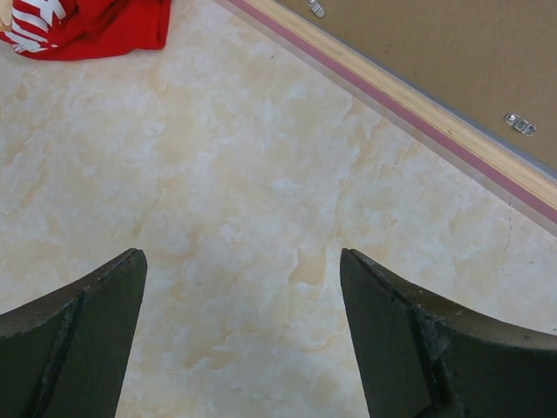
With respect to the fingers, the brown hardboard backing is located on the right.
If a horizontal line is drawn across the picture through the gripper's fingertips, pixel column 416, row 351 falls below it.
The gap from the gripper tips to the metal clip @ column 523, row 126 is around 28.5 cm.
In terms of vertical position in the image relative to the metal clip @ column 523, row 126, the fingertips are further down.
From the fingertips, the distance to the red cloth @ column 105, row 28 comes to 34.3 cm.
